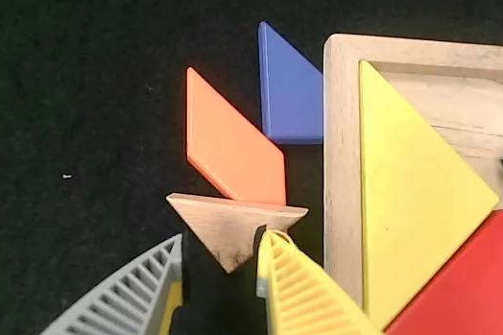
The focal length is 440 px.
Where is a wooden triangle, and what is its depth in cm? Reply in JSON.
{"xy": [235, 219], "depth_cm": 14.7}
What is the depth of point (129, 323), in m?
0.093
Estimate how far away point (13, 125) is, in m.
0.164
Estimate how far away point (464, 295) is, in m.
0.145
